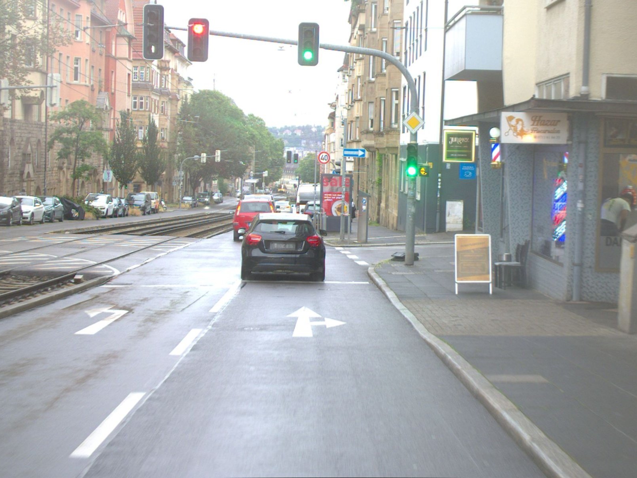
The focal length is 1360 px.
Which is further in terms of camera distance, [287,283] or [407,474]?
[287,283]

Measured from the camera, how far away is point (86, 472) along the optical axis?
8.10m

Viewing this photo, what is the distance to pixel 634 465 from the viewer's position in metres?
7.97

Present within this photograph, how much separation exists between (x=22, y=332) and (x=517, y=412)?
865cm

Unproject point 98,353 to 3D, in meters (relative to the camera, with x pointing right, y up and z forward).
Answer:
(-2.41, -1.25, 14.98)

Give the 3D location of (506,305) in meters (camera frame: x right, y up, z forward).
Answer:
(3.00, -1.05, 21.76)

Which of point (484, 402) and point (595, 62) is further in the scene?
point (595, 62)

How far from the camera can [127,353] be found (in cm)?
1468

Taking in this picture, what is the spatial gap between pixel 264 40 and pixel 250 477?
2592cm

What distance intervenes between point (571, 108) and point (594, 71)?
1.08m

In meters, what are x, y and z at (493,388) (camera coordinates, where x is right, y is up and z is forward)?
(1.49, -1.26, 11.61)

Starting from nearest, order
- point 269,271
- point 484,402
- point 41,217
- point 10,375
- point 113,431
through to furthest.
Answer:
point 113,431
point 484,402
point 10,375
point 269,271
point 41,217

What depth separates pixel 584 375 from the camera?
1261 cm

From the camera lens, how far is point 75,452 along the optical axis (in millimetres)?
8959

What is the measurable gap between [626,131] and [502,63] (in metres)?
4.60

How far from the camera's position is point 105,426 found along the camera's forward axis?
9.92 meters

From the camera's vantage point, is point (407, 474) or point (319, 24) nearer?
point (407, 474)

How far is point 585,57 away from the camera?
21.6 metres

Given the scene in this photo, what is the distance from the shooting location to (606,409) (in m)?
10.2

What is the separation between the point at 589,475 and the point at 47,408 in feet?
15.4

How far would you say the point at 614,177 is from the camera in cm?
2165

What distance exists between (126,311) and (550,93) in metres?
9.54

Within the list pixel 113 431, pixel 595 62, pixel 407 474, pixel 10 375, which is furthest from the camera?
pixel 595 62
